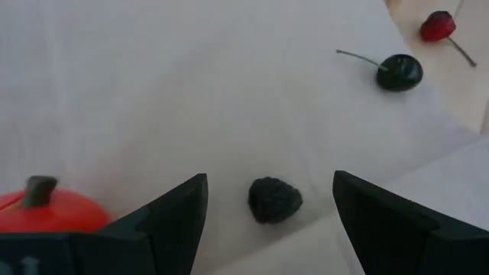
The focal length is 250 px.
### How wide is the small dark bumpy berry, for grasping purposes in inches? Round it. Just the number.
1

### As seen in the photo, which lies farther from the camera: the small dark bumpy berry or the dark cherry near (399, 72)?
dark cherry

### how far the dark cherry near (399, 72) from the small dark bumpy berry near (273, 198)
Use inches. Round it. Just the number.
4

